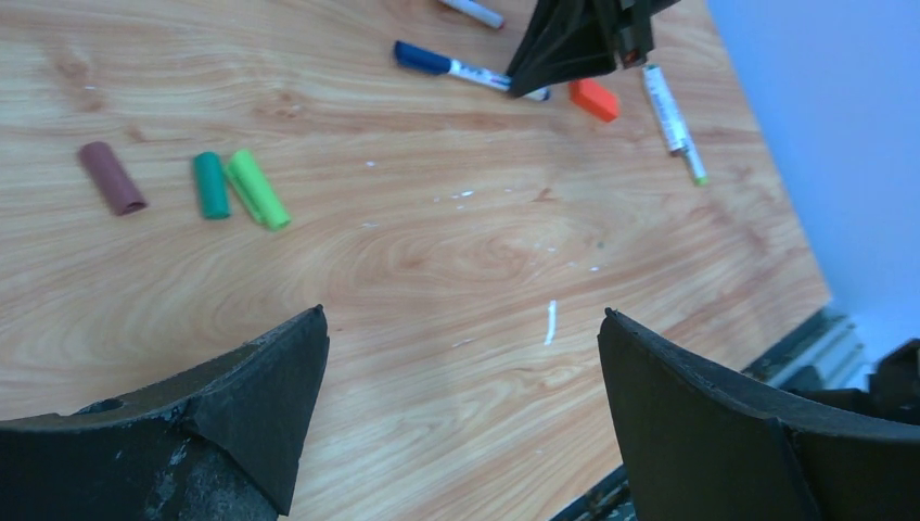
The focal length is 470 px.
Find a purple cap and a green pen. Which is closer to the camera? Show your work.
Purple cap: pixel (103, 167), depth ≈ 19.6 cm
Green pen: pixel (247, 179), depth ≈ 22.7 cm
Compare the depths: 19.6 < 22.7
Closer to the camera: purple cap
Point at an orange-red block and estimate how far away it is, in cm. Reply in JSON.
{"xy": [589, 94], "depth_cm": 41.9}
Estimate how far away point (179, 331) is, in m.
0.202
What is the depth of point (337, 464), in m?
0.224
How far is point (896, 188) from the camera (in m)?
0.616
